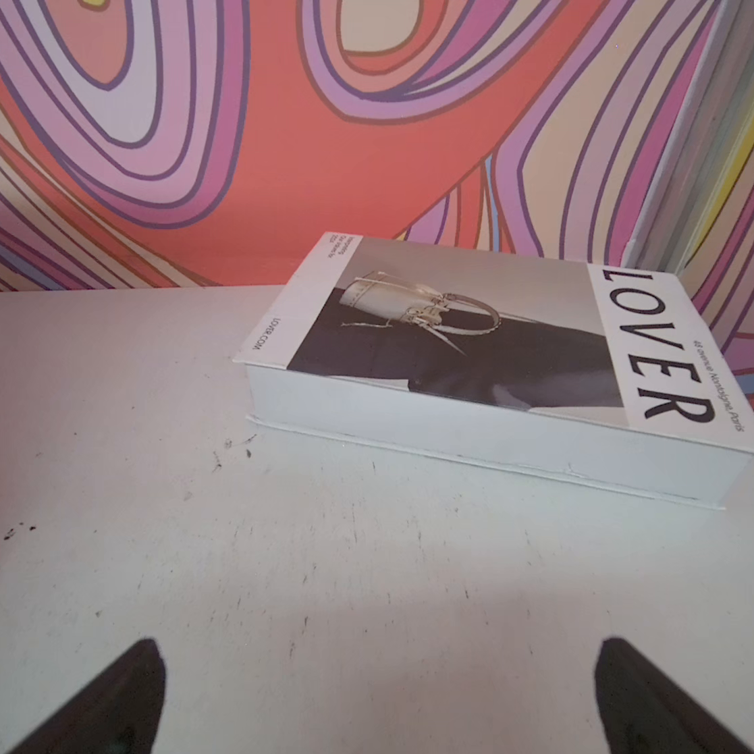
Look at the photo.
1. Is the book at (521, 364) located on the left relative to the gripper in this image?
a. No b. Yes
a
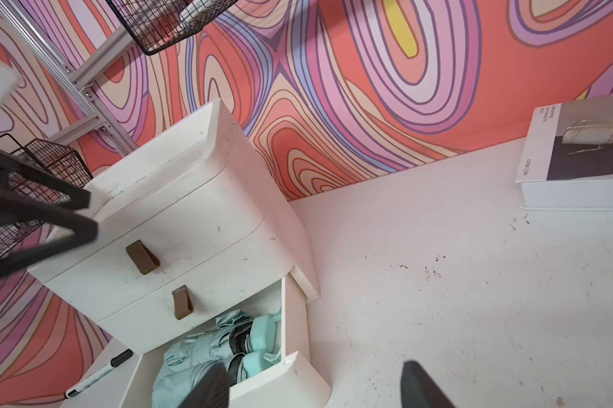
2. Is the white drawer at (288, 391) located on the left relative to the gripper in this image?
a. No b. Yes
b
